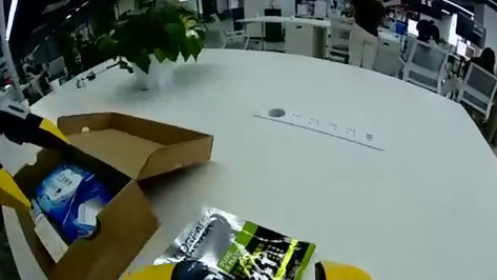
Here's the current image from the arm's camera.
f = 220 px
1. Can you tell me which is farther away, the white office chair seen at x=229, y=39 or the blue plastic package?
white office chair
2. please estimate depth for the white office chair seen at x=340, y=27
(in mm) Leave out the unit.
2275
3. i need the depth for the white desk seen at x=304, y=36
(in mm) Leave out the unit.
2562
